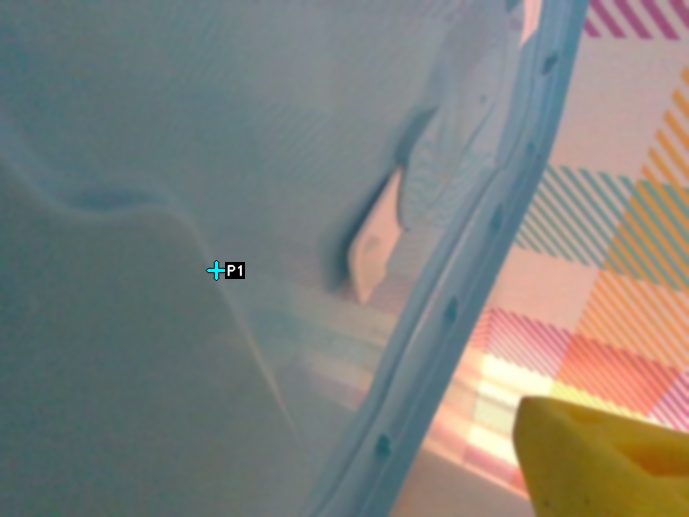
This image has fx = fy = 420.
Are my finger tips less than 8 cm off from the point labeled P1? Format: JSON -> {"estimate": true}
